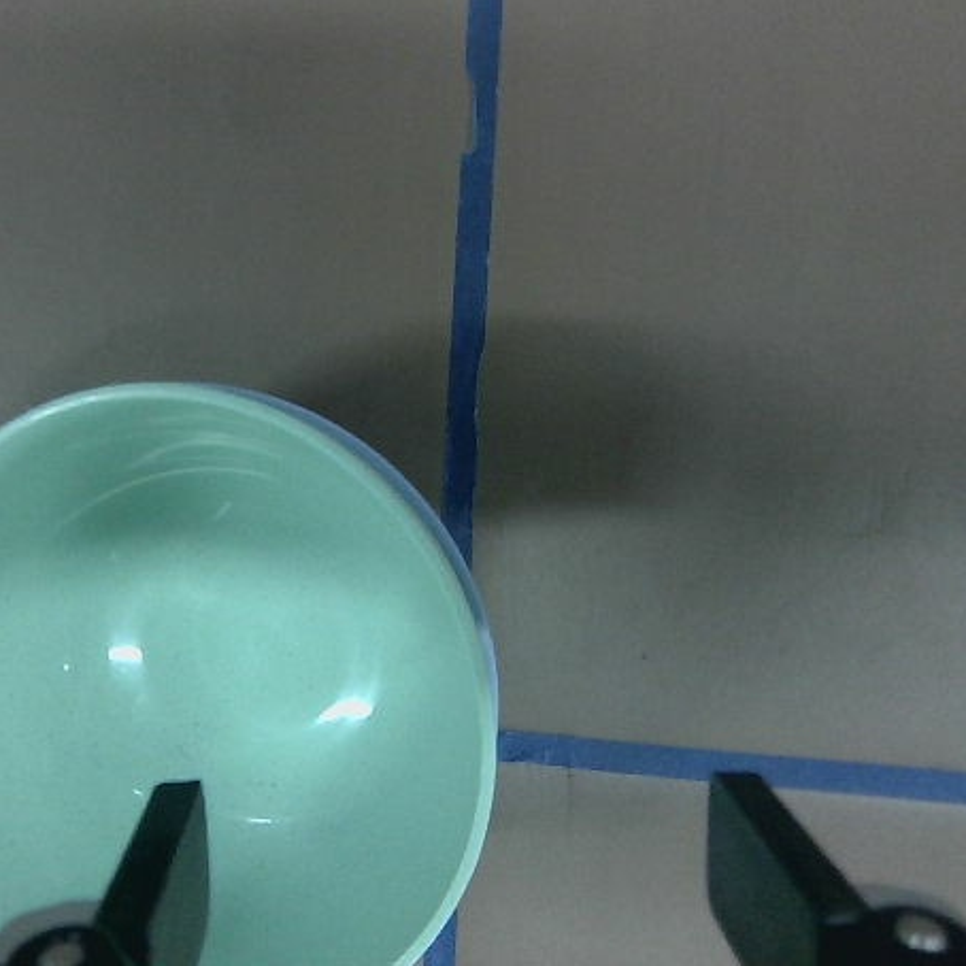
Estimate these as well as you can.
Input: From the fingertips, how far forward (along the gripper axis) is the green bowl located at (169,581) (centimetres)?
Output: 13.8 centimetres.
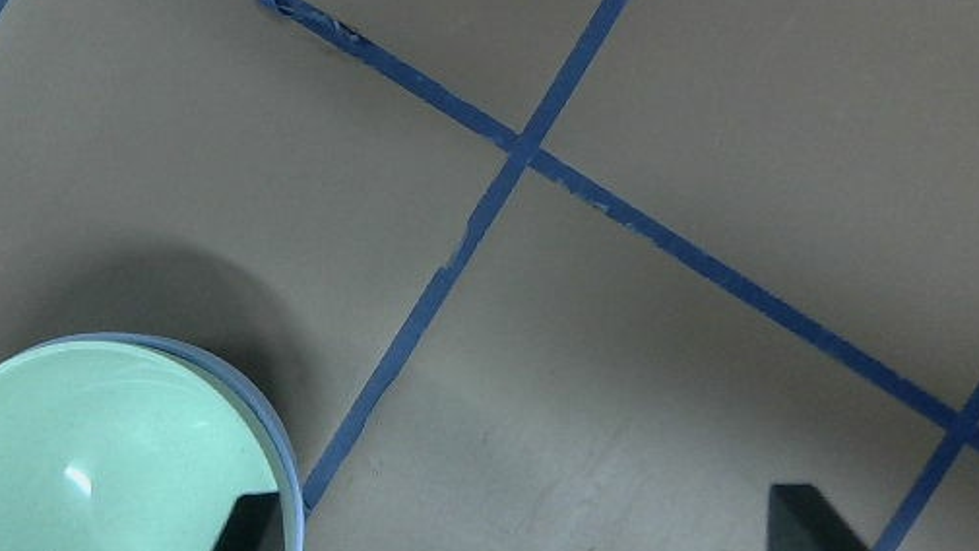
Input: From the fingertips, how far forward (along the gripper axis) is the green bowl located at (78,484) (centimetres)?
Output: 22.7 centimetres.
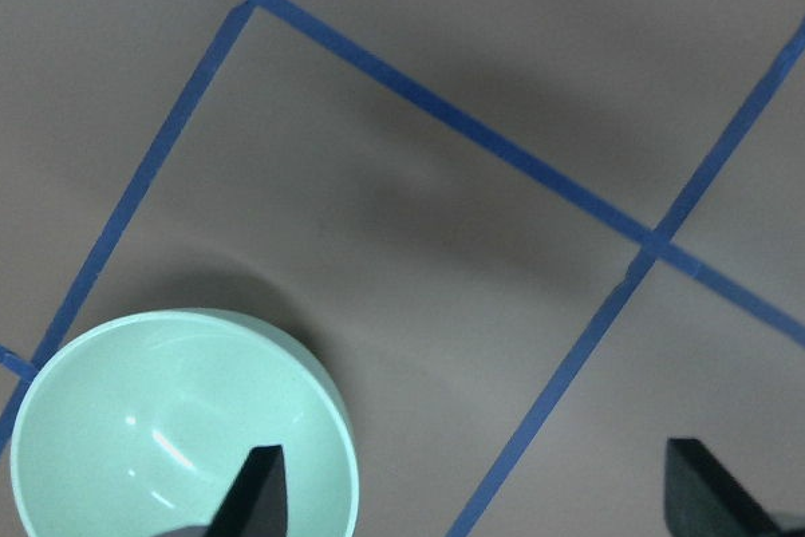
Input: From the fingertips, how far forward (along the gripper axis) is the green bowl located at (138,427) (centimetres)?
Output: 14.5 centimetres.
